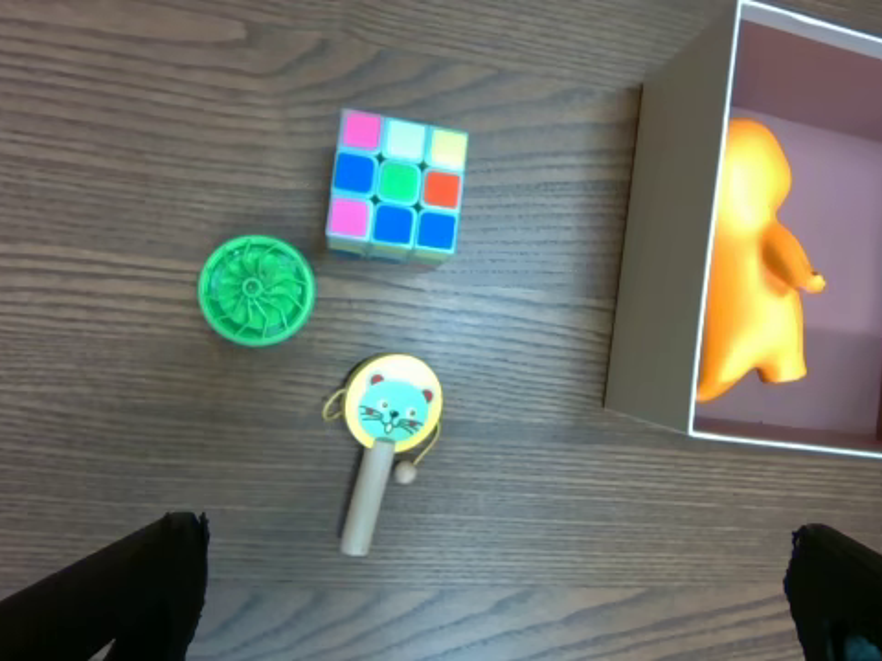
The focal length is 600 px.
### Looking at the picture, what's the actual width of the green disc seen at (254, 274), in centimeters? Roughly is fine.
Approximately 5 cm.

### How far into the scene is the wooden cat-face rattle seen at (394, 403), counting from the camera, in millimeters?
296 mm or so.

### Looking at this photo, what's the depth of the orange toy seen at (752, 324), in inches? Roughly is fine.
Close to 11 in.

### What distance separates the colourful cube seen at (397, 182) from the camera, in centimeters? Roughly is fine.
Somewhere near 26 cm.

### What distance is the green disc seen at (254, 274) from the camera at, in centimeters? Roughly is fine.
Its depth is about 27 cm.

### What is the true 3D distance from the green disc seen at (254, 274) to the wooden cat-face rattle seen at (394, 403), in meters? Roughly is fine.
It's about 0.09 m.

